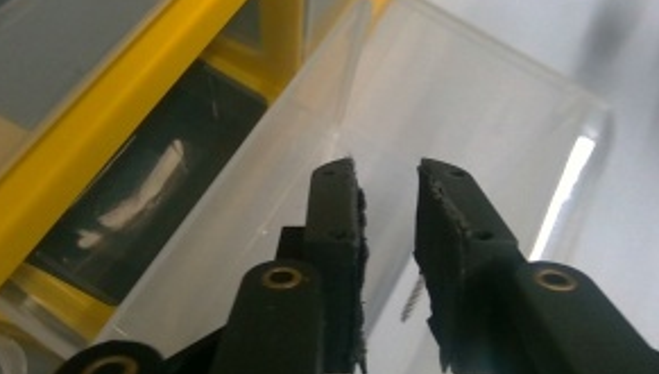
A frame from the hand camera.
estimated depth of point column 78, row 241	177 mm.
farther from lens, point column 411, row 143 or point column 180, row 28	Point column 411, row 143.
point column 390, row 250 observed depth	216 mm.
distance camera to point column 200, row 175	195 mm.
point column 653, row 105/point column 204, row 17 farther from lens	Point column 653, row 105.
